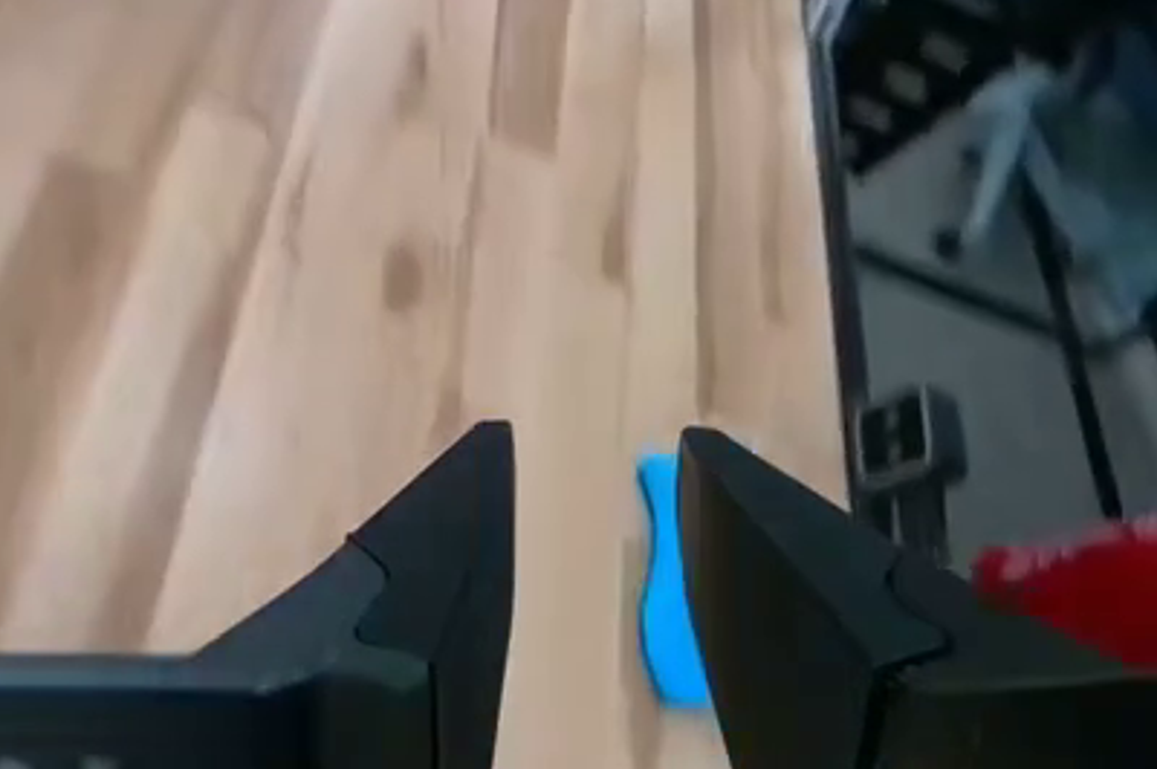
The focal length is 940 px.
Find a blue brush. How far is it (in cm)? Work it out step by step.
Position in the image: (672, 651)
Endpoints: (645, 455), (681, 707)
Size in pixels = sqrt((681 - 645)^2 + (707 - 455)^2) = 255 px
Actual size ≈ 10.7 cm
Distance = focal length * actual size / size in pixels = 940 * 10.7 / 255 = 39.4 cm
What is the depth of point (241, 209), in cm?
40.0
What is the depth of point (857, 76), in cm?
80.3
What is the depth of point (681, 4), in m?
0.607
